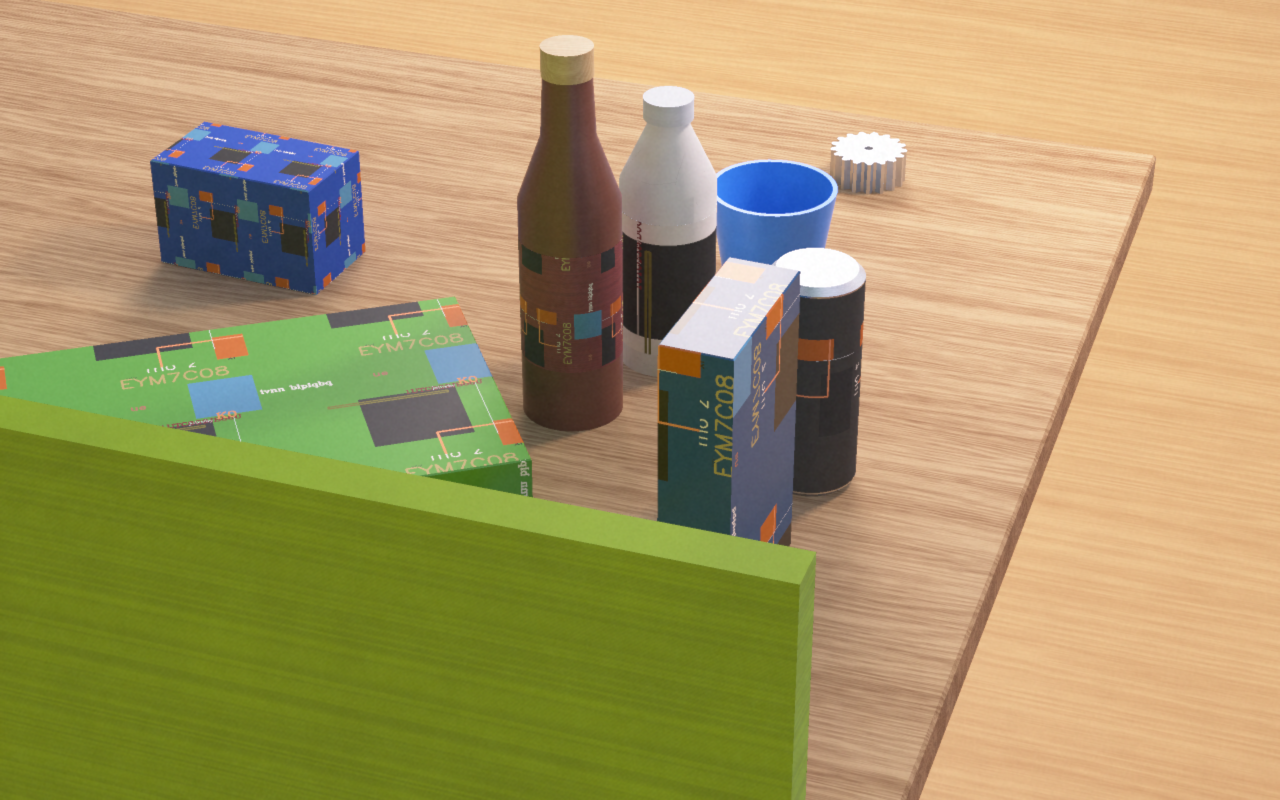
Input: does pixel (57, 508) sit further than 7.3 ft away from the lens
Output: No
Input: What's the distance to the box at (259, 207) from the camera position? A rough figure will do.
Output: 5 ft
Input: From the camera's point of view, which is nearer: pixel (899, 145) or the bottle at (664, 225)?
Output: The bottle at (664, 225)
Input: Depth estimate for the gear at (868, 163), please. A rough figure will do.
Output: 6 ft
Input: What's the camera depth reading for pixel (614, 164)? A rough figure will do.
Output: 6 ft
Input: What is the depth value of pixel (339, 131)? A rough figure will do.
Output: 6 ft
